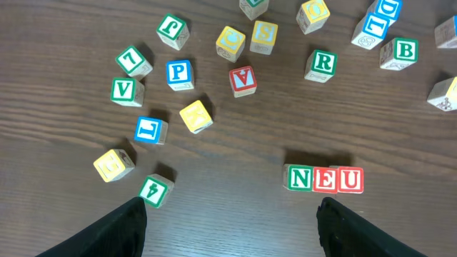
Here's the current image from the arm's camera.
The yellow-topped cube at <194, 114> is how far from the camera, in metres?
0.287 m.

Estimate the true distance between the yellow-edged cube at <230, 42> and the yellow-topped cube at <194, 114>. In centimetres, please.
10.4 cm.

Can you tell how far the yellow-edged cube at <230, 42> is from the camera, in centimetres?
29.7 cm.

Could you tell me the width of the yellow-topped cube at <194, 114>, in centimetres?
3.1 cm.

